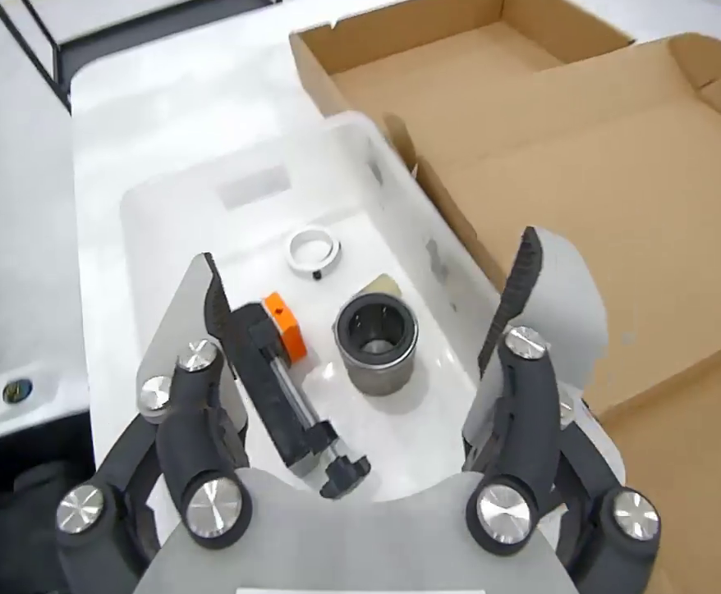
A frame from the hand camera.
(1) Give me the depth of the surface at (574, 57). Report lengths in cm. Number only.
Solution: 43.1
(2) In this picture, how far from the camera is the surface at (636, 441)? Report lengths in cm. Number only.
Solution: 26.3
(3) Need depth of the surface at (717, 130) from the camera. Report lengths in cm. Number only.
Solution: 30.9
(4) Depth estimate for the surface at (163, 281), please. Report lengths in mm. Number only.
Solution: 318
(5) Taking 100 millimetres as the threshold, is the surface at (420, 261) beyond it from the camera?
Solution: Yes
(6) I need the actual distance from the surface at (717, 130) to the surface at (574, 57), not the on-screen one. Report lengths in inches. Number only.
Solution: 7.7
